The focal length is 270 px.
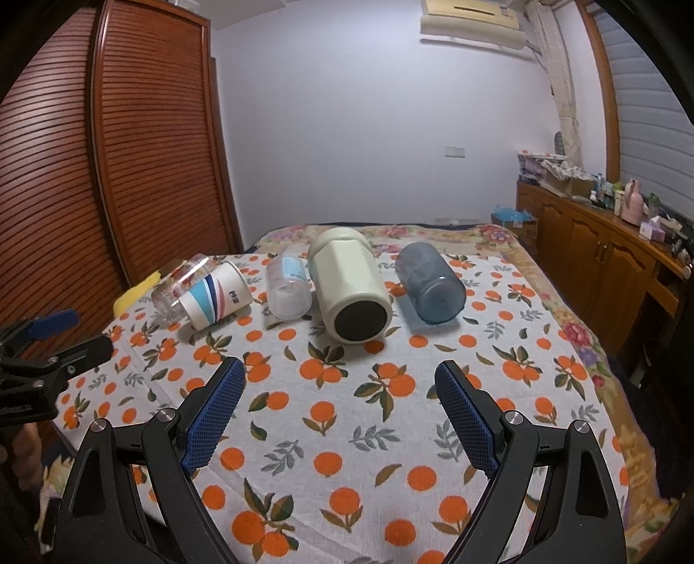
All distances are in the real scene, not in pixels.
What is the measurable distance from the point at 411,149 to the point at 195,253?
1741 millimetres

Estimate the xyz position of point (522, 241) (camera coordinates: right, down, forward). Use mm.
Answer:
(1313, -335, 1566)

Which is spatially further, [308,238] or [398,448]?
[308,238]

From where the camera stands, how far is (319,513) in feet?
0.43

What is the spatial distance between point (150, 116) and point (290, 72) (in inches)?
58.81

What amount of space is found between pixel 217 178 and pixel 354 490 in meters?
1.43

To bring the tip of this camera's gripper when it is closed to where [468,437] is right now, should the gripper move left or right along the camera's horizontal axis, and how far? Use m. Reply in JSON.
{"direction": "right", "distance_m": 0.044}

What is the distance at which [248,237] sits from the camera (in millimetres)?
2486

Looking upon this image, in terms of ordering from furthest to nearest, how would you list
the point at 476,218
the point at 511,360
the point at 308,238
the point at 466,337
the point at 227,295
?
the point at 476,218
the point at 308,238
the point at 227,295
the point at 466,337
the point at 511,360

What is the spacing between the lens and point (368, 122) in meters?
1.81

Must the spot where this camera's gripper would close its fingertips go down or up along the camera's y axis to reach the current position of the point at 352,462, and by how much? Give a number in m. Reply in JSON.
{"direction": "down", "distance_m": 0.092}

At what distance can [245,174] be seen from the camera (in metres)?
2.16

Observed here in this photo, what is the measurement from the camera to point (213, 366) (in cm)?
25.8

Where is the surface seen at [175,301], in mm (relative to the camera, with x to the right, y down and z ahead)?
(-233, 20, 327)

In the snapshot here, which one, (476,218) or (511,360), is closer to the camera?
(511,360)

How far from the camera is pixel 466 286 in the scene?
36.3 centimetres

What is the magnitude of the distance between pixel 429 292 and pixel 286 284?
0.16m

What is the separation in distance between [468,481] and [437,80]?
234.1cm

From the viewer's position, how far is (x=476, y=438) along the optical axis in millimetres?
69

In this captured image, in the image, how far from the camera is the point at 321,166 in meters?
2.05

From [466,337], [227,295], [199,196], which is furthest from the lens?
[199,196]

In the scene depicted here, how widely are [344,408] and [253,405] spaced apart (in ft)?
0.27

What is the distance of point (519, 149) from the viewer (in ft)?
5.43

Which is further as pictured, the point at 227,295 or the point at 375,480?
the point at 227,295

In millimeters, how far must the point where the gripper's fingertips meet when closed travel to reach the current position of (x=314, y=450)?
102

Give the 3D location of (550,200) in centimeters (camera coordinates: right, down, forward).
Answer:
(144.6, -60.0, 133.1)

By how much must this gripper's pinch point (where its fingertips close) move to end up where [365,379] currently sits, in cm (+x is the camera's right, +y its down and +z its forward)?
(2.3, 4.9, 10.8)
